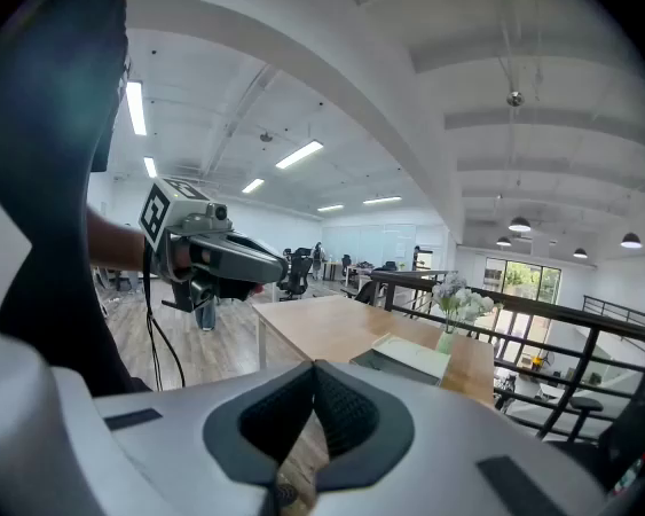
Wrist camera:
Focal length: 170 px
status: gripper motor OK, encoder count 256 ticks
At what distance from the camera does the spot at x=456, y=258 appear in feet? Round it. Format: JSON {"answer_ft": 17}
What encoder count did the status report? 256 ticks
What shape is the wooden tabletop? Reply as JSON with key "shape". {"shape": "rectangular"}
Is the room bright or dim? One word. Bright
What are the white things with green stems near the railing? flowers in a vase
